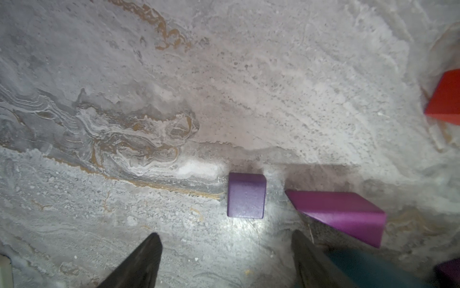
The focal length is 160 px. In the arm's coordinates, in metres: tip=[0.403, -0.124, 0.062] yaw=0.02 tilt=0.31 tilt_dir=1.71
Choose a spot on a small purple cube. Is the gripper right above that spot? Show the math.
Small purple cube: pixel (246, 196)
Where the gripper would land: (227, 209)
Gap right in the image ≈ 0.014 m
Gap up in the image ≈ 0.011 m
Image right, in the arm's axes = (cos(yaw), sin(yaw)) = (cos(0.02), sin(0.02)) = (1.000, 0.020)
Image up, in the arm's axes = (-sin(yaw), cos(yaw)) = (-0.020, 1.000)
Move = gap right * image right + gap up * image up = 0.014 * (1.000, 0.020) + 0.011 * (-0.020, 1.000) = (0.014, 0.011) m
New position = tip + move = (0.403, -0.124) + (0.014, 0.011) = (0.417, -0.113) m
Length of the move = sqrt(0.014^2 + 0.011^2) = 0.018 m
Lined up (within 0.02 m)? 0.018 < 0.02, so yes
